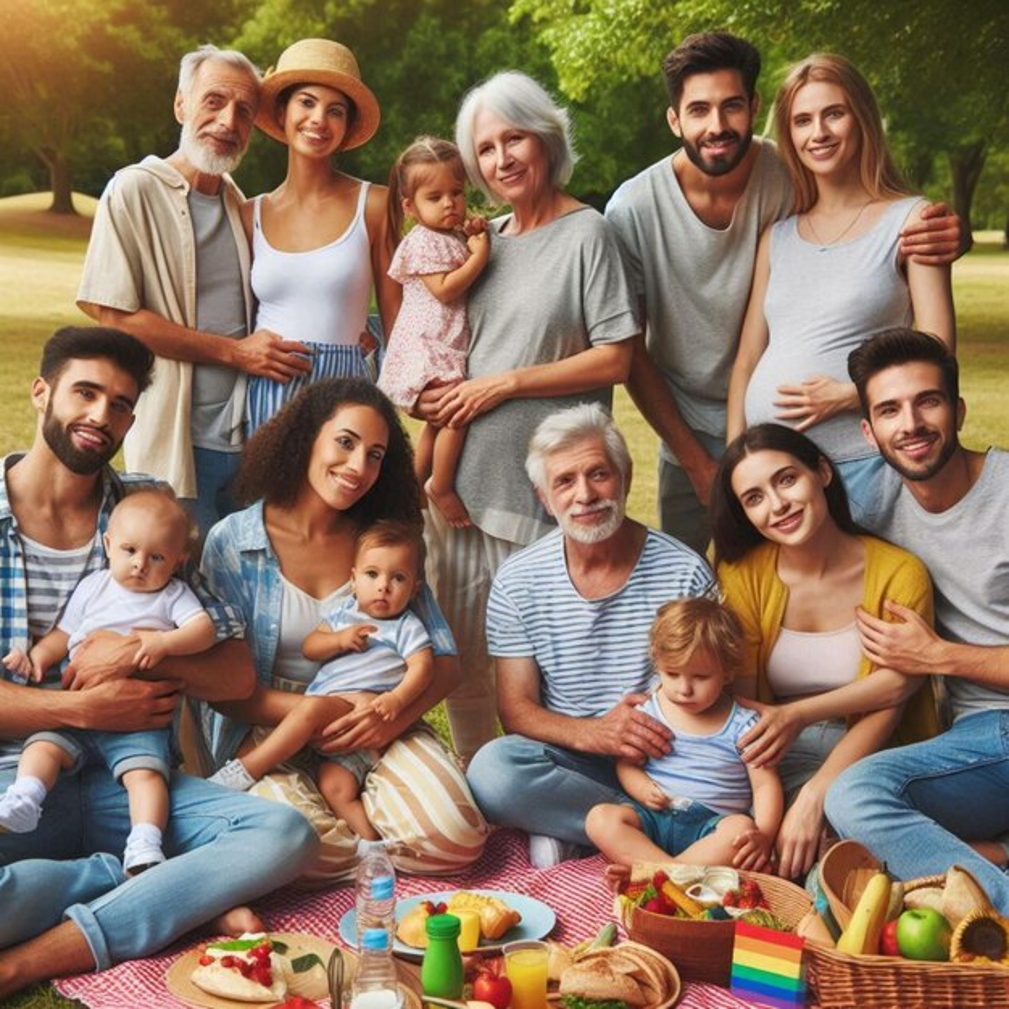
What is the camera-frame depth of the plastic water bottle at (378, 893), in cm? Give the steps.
Edge pixels: (360, 841), (360, 944)
Actual span parallel to the image plane: about 22.1 cm
Span in pixels = 944 - 841 = 103 px
Focal length: about 1560 px
Distance from the camera = focal length * actual span / span in pixels = 1560 * 22.1 / 103 = 334.7 cm
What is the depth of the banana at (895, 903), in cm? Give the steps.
Edge pixels: (899, 881), (892, 920)
Actual span parallel to the image plane: about 8.7 cm
Span in pixels = sqrt((899 - 892)^2 + (920 - 881)^2) = 40 px
Distance from the camera = focal length * actual span / span in pixels = 1560 * 8.7 / 40 = 339.3 cm
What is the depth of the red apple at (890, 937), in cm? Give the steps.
Edge pixels: (889, 920), (891, 956)
Actual span parallel to the image plane: about 7.6 cm
Span in pixels = sqrt((891 - 889)^2 + (956 - 920)^2) = 36 px
Distance from the camera = focal length * actual span / span in pixels = 1560 * 7.6 / 36 = 329.3 cm
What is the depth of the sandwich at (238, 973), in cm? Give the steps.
Edge pixels: (190, 975), (283, 975)
Actual span parallel to the image plane: about 20.4 cm
Span in pixels = 283 - 190 = 93 px
Distance from the camera = focal length * actual span / span in pixels = 1560 * 20.4 / 93 = 342.2 cm
